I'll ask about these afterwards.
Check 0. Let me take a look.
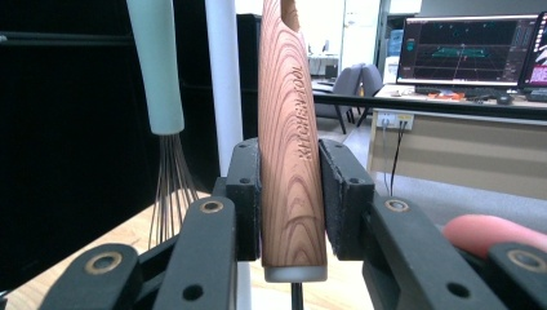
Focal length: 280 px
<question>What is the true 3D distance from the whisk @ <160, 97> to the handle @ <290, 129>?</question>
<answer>About 11.2cm.</answer>
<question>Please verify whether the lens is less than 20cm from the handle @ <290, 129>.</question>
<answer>Yes.</answer>
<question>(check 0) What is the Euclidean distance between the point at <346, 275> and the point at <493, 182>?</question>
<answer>About 132.6cm.</answer>
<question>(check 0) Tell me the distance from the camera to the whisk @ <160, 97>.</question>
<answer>About 17.4cm.</answer>
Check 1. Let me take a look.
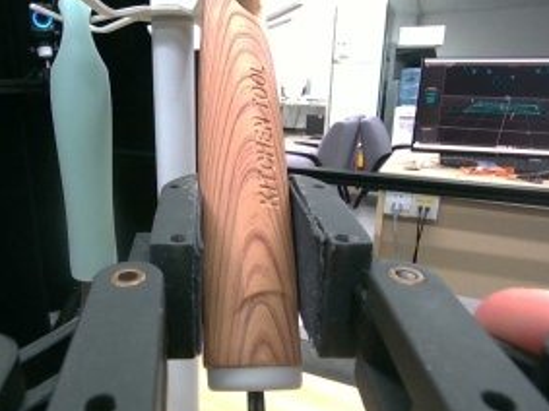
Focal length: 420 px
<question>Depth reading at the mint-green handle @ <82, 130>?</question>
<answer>About 16.6cm.</answer>
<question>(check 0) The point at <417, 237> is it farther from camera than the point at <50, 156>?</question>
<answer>No.</answer>
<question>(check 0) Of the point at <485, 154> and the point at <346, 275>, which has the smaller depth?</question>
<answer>The point at <346, 275>.</answer>
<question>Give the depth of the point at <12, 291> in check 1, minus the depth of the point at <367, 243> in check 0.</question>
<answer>117.2cm.</answer>
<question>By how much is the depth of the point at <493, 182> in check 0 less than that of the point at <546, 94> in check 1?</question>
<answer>24.5cm.</answer>
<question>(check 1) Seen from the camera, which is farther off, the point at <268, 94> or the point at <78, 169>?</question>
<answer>The point at <78, 169>.</answer>
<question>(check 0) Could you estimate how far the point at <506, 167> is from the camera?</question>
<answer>About 131.3cm.</answer>
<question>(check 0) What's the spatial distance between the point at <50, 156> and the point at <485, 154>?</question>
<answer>About 185.6cm.</answer>
